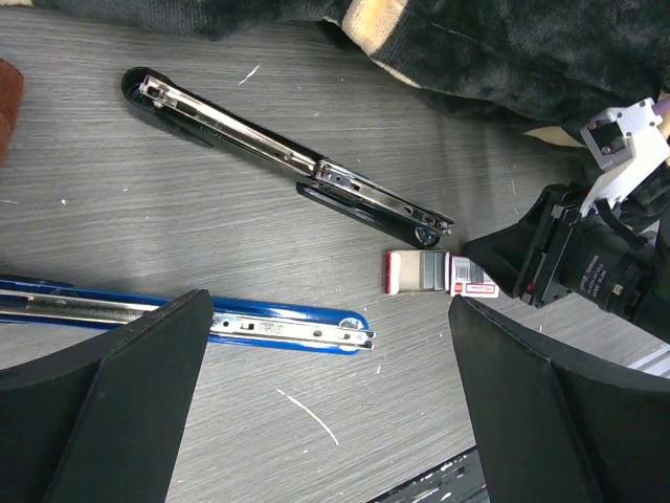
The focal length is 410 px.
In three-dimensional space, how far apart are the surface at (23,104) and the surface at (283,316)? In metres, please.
About 0.219 m
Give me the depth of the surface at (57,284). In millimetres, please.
About 243 mm
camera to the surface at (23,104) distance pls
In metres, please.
About 0.247 m
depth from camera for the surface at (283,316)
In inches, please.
About 12.8 in
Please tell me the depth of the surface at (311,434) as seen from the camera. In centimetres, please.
About 34.0 cm
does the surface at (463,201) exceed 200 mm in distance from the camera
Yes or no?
Yes
